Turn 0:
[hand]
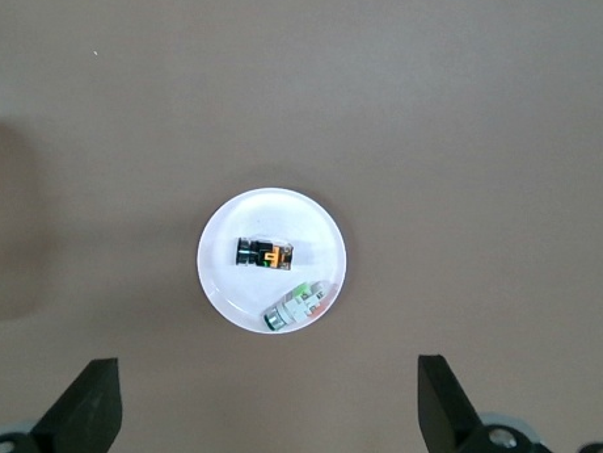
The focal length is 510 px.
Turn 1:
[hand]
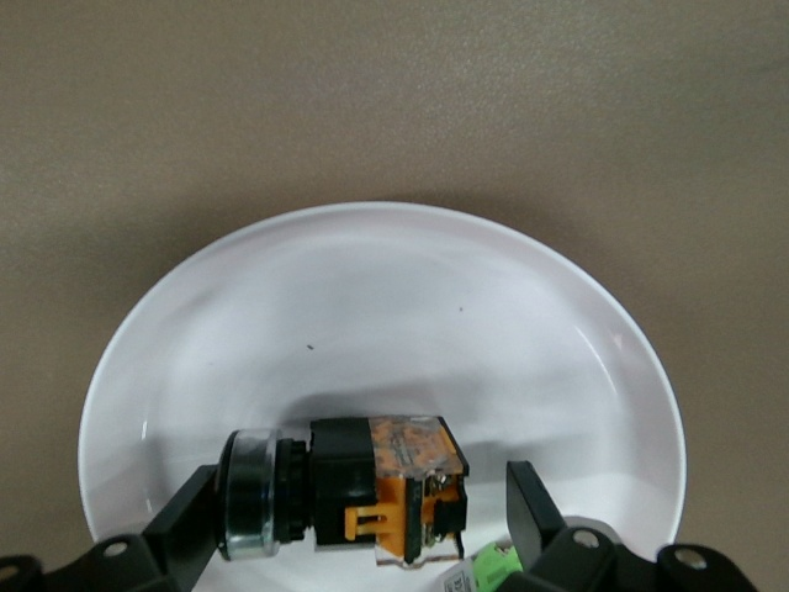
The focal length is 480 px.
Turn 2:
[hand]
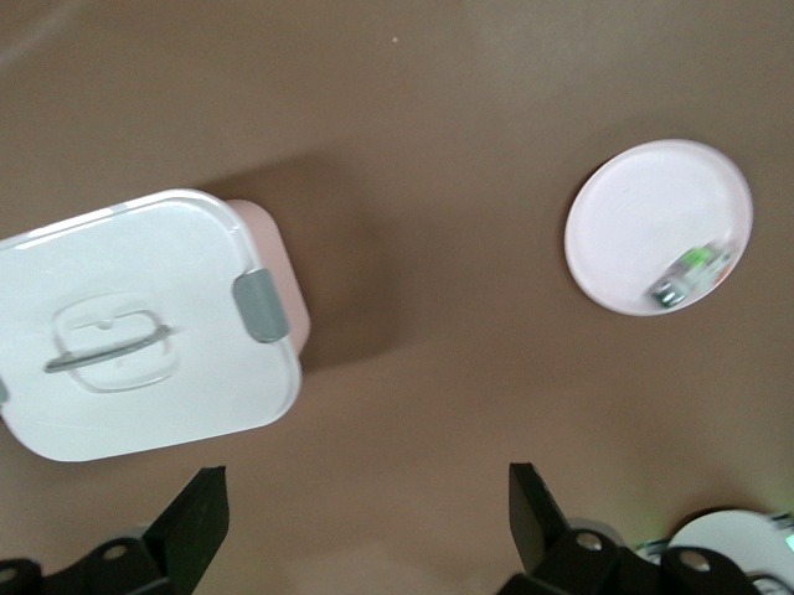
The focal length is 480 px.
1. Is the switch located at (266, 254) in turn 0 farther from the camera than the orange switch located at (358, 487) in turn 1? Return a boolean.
true
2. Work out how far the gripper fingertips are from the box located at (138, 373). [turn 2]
0.394 meters
